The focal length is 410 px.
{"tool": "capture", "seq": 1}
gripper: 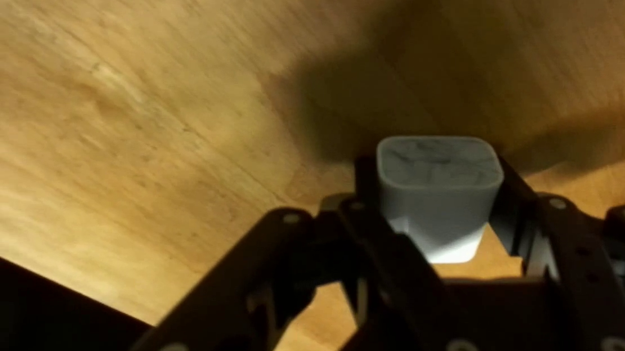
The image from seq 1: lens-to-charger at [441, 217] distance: 0.14 m
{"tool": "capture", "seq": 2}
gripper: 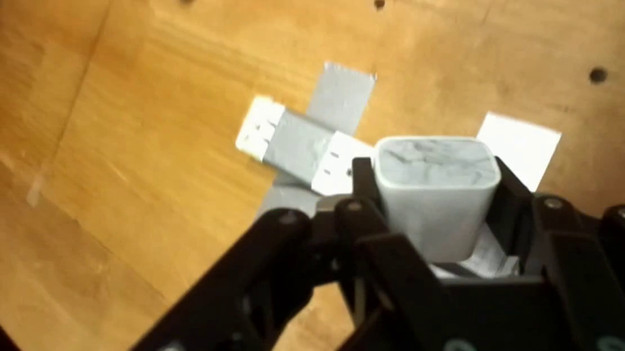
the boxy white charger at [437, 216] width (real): 0.04 m
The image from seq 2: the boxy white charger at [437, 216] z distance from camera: 0.15 m
